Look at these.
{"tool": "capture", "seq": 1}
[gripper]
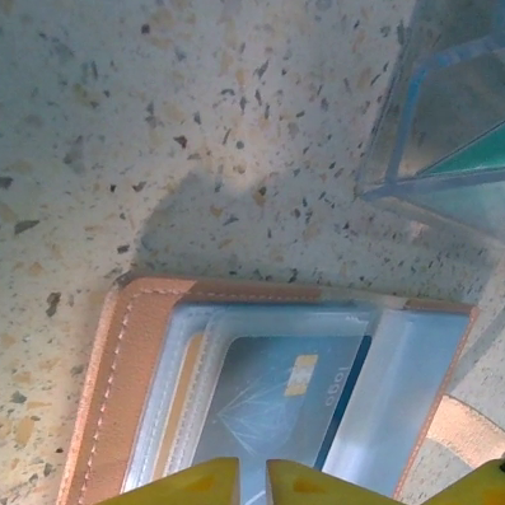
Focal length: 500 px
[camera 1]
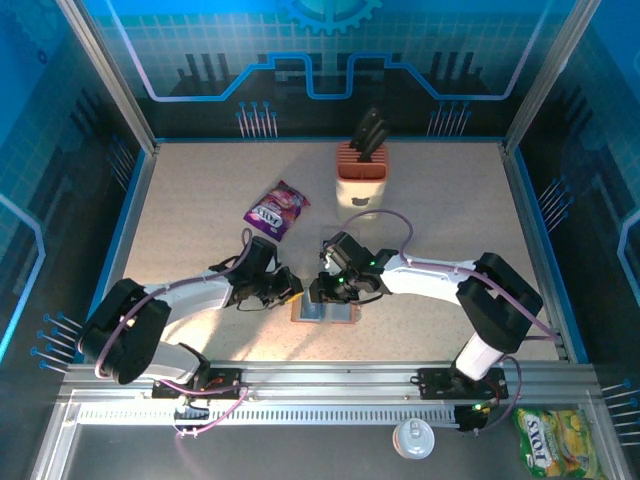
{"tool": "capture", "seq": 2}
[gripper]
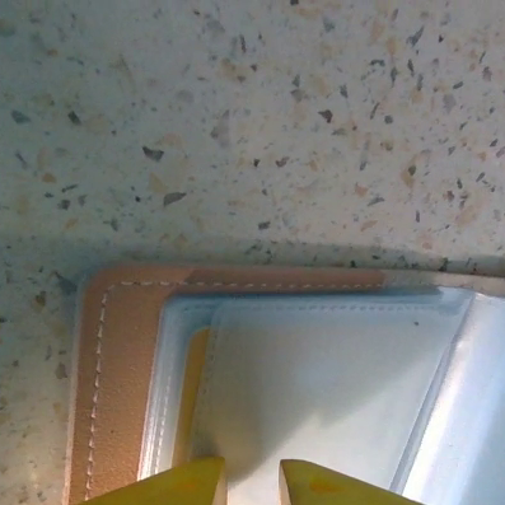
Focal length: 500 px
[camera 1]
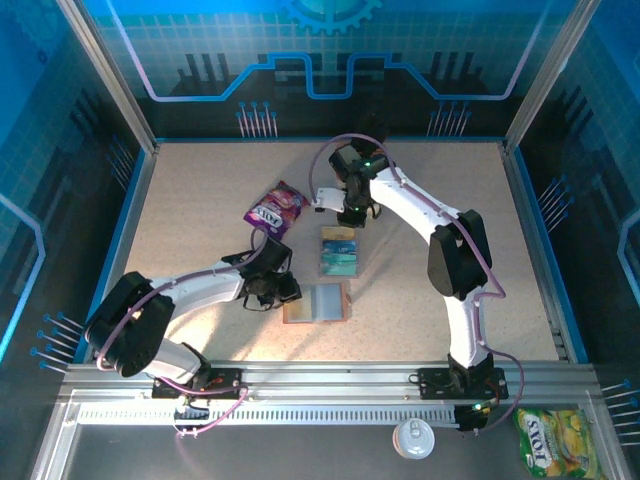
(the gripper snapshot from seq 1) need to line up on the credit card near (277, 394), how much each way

0.6 centimetres right / 0.1 centimetres up

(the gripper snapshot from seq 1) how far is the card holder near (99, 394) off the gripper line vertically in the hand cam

1.7 centimetres up

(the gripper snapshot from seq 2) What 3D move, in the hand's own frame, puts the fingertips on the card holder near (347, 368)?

1.9 centimetres right / 1.5 centimetres up / 1.7 centimetres forward

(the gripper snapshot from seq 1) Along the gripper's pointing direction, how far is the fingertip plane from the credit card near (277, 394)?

2.6 centimetres

